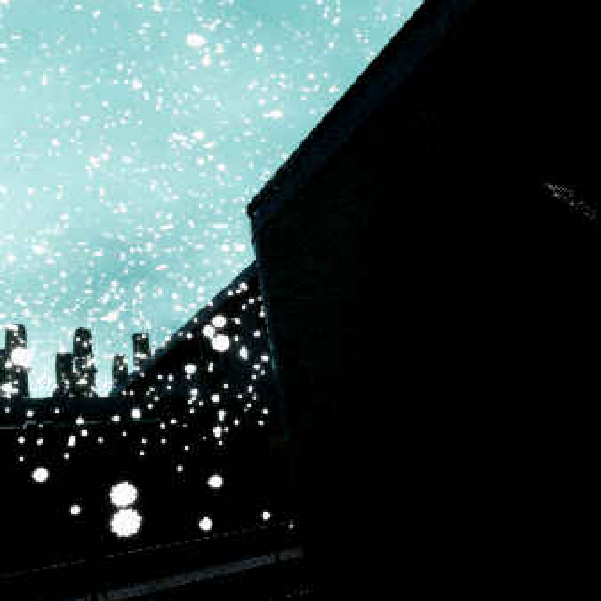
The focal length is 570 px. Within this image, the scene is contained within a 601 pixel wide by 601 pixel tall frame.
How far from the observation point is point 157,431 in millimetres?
29739

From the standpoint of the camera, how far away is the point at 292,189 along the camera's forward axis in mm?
3264

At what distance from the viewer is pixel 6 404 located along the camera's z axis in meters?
27.4

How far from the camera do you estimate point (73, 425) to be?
91.4 ft

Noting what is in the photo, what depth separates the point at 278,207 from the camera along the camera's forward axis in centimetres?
338

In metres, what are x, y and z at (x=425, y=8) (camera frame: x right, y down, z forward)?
(0.56, -1.23, 2.50)

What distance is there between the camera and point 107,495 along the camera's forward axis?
11.4m

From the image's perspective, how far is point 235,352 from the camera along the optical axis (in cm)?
3282

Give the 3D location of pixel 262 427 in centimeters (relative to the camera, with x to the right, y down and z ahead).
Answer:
(-176, 675, 2979)

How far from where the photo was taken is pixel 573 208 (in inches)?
69.8

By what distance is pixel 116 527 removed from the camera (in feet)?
8.86
